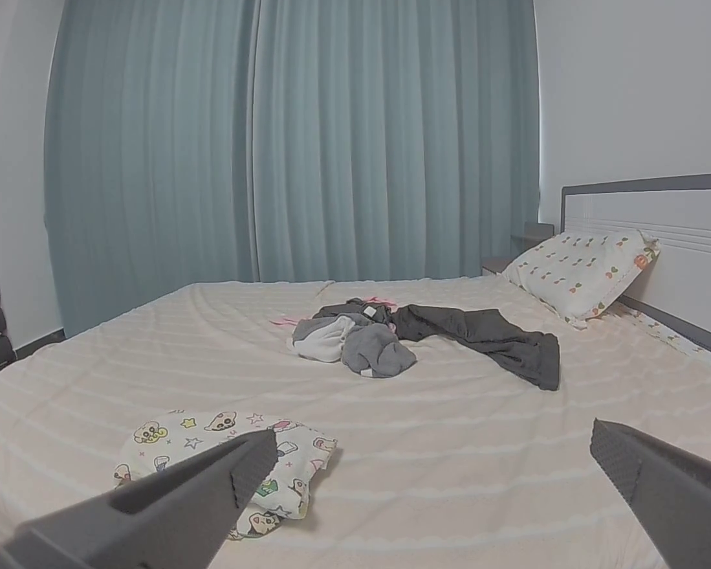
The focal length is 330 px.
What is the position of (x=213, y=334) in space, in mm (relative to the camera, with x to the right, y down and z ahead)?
(-436, 154, 1006)

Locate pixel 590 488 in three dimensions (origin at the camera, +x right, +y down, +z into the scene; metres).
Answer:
(0.286, 0.269, 0.321)

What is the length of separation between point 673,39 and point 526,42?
121.4cm

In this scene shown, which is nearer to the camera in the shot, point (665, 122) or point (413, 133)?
point (665, 122)

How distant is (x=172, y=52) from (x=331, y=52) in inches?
39.85

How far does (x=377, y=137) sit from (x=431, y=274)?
845 millimetres

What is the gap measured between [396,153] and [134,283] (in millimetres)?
1846

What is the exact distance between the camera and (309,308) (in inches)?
48.95

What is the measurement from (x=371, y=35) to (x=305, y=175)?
2.928 feet

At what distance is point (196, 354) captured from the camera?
87.5 cm

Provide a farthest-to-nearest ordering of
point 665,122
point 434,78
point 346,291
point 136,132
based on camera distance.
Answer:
point 136,132 > point 434,78 > point 346,291 > point 665,122

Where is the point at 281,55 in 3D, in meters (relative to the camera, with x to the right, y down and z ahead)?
(-0.469, -1.279, 1.676)

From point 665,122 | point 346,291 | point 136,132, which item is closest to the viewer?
point 665,122

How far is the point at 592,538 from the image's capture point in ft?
0.842

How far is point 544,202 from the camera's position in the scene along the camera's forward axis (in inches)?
67.55

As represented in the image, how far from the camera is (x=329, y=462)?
46.2 centimetres

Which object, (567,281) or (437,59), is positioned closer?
(567,281)

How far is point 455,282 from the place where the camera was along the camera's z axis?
1502 mm

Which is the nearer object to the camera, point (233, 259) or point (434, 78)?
point (434, 78)

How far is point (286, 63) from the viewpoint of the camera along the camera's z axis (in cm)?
169.8

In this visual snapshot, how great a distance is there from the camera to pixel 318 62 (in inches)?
66.35

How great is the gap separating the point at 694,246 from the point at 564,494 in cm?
82.4

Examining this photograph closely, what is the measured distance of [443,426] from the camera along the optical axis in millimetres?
514
